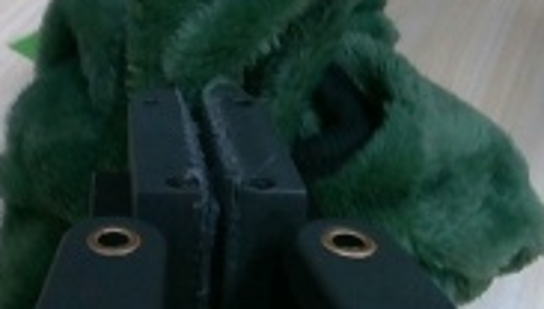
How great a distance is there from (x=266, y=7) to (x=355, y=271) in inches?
1.76

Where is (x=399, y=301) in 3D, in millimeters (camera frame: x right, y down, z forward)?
(12, 14, 68)

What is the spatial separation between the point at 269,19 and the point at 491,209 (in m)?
0.080

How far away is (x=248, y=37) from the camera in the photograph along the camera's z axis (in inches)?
4.10

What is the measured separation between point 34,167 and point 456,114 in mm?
97

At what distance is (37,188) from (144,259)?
91mm

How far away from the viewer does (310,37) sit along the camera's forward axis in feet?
0.386

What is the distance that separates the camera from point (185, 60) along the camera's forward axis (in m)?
0.109

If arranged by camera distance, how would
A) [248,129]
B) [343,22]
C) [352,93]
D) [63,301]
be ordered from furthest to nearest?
[352,93], [343,22], [248,129], [63,301]

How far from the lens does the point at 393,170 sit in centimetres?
13.6

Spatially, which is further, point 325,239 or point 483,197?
point 483,197

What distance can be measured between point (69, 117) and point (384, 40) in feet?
0.257

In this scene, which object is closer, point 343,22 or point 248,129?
point 248,129

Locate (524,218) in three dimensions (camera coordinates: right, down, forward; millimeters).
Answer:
(55, 14, 160)

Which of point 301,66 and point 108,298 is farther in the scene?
point 301,66

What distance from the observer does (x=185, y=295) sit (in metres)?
0.081

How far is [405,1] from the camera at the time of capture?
11.44 inches

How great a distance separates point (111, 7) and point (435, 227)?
0.292 ft

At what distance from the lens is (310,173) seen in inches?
5.31

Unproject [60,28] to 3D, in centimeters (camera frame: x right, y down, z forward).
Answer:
(-5.6, -3.3, 16.3)

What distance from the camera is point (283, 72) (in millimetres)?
120

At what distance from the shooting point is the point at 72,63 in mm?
163

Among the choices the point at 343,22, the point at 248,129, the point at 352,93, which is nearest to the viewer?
the point at 248,129
